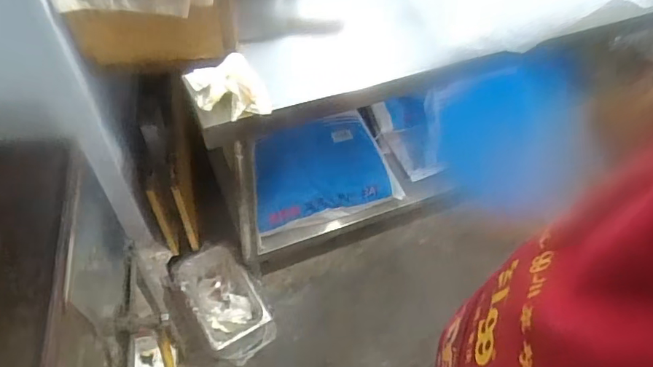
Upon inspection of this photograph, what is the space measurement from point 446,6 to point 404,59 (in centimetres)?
13.6

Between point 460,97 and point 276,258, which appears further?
point 276,258

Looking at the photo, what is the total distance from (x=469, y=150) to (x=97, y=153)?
0.983 meters

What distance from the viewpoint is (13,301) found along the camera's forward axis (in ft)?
1.579

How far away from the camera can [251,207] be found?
1.136 m

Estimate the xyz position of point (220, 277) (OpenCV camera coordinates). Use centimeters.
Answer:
(-29.6, 26.4, 139.7)

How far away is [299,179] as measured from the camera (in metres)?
1.371

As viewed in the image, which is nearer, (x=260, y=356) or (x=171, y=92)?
(x=171, y=92)

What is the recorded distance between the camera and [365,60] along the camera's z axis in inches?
41.64

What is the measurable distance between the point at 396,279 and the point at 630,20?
36.38 inches

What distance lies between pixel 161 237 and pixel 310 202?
0.397 m

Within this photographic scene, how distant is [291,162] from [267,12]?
1.730ft

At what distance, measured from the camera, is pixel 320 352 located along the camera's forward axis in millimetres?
1379

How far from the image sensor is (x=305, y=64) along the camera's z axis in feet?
3.286

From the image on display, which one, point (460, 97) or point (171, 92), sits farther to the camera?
point (460, 97)

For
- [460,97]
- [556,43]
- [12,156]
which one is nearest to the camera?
[12,156]

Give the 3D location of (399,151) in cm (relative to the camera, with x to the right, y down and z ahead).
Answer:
(21.8, -9.5, 150.1)

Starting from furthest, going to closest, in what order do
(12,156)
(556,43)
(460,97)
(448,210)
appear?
(448,210), (460,97), (556,43), (12,156)

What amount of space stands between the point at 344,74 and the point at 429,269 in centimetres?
78.9

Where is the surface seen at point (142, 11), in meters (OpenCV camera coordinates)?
(-0.266, -0.249, 0.716)

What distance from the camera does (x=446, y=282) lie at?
1.572 m

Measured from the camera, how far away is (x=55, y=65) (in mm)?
795

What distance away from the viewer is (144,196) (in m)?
1.125
